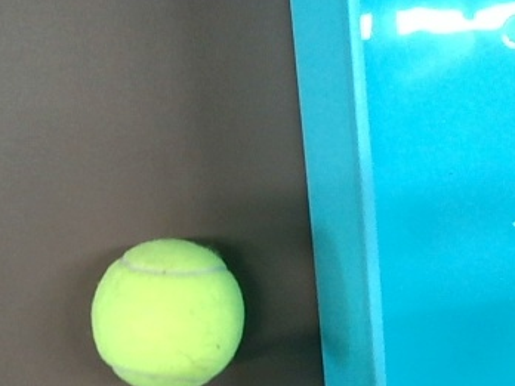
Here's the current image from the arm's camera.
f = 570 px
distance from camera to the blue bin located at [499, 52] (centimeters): 27.9
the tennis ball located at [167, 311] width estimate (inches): 2.5
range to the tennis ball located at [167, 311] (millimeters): 226
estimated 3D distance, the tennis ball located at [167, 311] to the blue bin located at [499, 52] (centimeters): 20.5
